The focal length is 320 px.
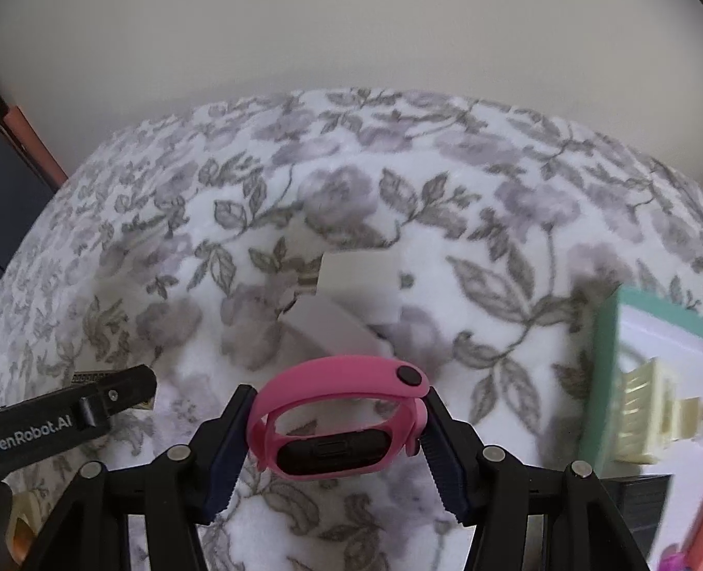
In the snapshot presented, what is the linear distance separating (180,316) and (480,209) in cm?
22.8

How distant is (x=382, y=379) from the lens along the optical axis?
88 millimetres

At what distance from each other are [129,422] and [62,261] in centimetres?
30.0

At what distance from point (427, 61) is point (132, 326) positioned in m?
0.398

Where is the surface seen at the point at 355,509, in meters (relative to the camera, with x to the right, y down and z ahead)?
(0.004, 0.109, 0.128)

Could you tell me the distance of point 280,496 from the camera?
0.135 meters

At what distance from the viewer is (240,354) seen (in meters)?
0.183

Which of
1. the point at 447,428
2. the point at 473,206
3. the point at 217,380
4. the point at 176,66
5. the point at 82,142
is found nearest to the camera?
the point at 447,428

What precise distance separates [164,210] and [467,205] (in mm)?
286

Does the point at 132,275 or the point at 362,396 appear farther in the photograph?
the point at 132,275

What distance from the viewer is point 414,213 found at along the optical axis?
0.709 feet

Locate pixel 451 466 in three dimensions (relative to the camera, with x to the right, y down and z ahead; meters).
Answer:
(0.026, 0.046, 0.069)

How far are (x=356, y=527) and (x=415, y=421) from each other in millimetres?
83

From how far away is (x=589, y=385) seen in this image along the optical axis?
0.441 feet

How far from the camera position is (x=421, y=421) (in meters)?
0.091

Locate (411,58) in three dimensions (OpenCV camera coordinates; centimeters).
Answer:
(7.2, -26.2, 29.4)

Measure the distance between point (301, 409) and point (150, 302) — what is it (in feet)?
0.522

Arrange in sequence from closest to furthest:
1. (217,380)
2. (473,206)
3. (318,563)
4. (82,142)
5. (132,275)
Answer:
1. (318,563)
2. (217,380)
3. (473,206)
4. (132,275)
5. (82,142)

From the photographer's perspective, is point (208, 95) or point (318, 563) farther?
point (208, 95)

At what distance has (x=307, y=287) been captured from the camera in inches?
7.88

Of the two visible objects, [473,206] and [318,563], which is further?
[473,206]

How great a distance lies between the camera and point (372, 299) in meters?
0.154

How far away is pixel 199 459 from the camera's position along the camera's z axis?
64 millimetres
